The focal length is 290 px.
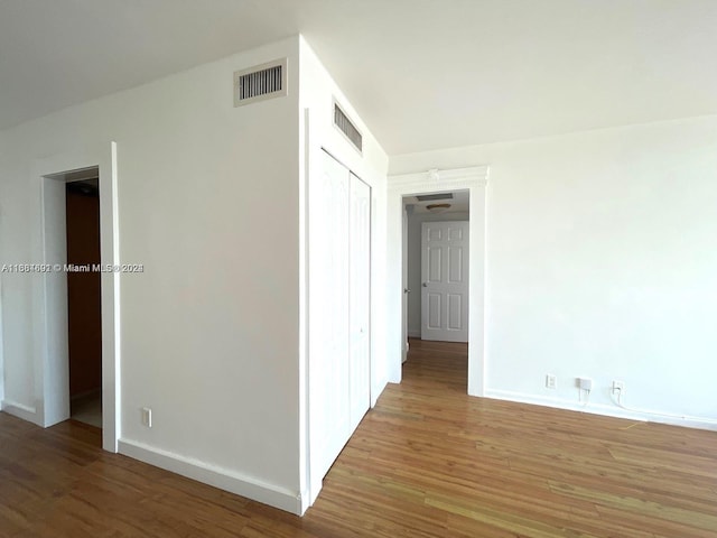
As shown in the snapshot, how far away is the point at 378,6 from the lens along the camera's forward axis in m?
1.32

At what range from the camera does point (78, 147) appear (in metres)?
2.20

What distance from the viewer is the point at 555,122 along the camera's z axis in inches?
97.7

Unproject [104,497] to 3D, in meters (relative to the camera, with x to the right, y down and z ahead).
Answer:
(-1.49, 1.34, 1.69)

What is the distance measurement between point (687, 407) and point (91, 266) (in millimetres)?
5766

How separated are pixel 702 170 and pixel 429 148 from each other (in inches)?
88.6

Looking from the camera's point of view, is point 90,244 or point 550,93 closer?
point 550,93

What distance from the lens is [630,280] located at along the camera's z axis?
2.56m

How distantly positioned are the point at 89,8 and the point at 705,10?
2889 millimetres

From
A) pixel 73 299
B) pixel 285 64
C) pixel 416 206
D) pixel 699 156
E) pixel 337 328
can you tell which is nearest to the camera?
pixel 285 64

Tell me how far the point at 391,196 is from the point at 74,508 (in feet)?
11.1

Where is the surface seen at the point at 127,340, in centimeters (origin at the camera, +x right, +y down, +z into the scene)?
(-163, 50, 203)

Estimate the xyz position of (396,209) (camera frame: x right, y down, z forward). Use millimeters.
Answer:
(427, -682, 3277)

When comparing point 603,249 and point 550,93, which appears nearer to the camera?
point 550,93

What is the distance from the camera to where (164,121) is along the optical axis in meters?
1.87

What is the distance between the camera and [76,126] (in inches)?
87.4

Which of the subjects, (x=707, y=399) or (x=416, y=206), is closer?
(x=707, y=399)

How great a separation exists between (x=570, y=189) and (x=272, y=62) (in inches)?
108

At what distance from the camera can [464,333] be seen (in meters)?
5.11

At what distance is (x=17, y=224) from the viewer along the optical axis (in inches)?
102

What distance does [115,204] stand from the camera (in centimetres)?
203

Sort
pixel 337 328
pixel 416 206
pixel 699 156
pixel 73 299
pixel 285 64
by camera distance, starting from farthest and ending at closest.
pixel 416 206 > pixel 73 299 > pixel 699 156 > pixel 337 328 > pixel 285 64

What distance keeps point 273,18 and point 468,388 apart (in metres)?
3.34
